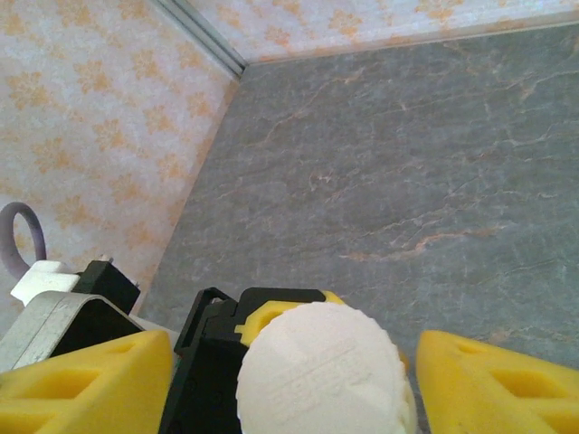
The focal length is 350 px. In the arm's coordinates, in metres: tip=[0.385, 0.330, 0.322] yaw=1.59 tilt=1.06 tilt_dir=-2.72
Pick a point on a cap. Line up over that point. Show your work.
Cap: pixel (321, 371)
Where the gripper would land: (294, 347)
Error right in the picture ≈ 0.010 m
Error up in the picture ≈ -0.006 m
Picture right, in the arm's axes = (cos(yaw), sin(yaw)) = (cos(1.59), sin(1.59)) = (-0.019, 1.000)
Picture up, in the arm's axes = (-sin(yaw), cos(yaw)) = (-1.000, -0.019)
Move = error right * picture right + error up * picture up = 0.010 * (-0.019, 1.000) + (-0.006) * (-1.000, -0.019) = (0.006, 0.010) m
New position = tip + move = (0.385, 0.330) + (0.006, 0.010) = (0.391, 0.340) m
Length of the move = sqrt(0.006^2 + 0.010^2) = 0.012 m
Lined up before the move (within 0.02 m)? 0.012 < 0.02, so yes
